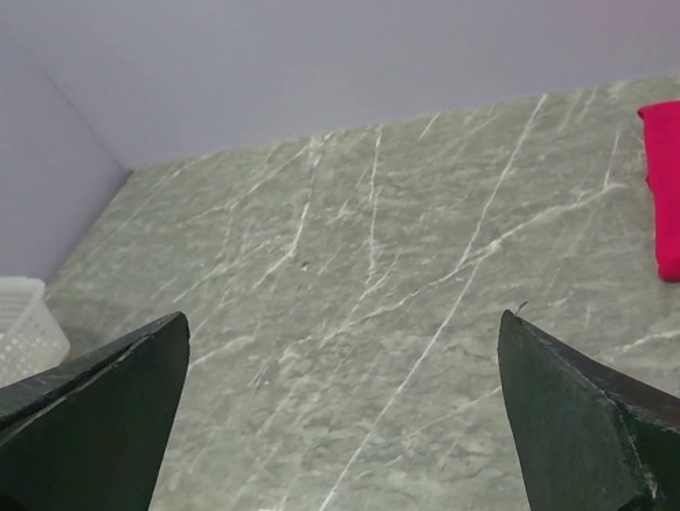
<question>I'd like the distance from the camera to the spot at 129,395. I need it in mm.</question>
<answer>113 millimetres</answer>
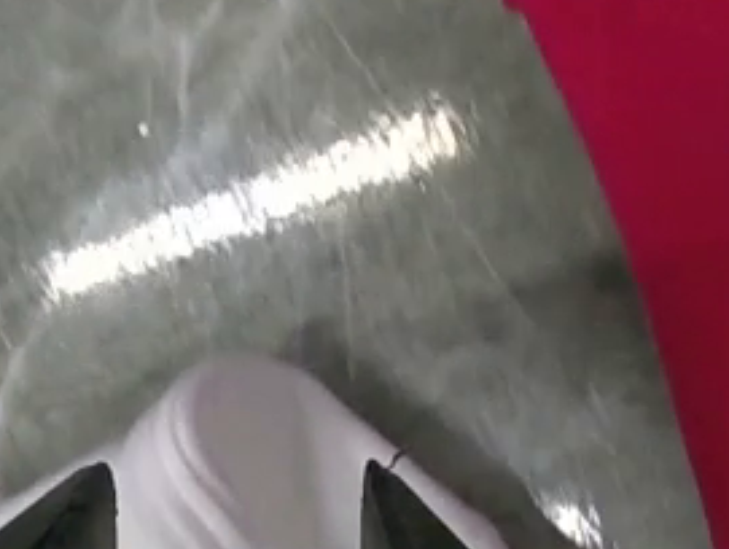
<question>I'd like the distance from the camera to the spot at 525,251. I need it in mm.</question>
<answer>173 millimetres</answer>
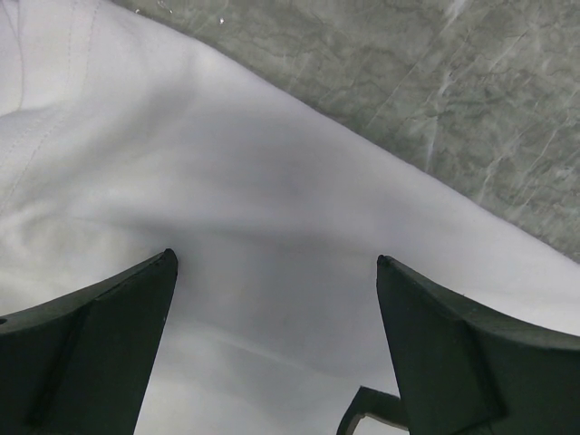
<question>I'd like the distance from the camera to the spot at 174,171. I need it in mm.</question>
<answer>145 millimetres</answer>
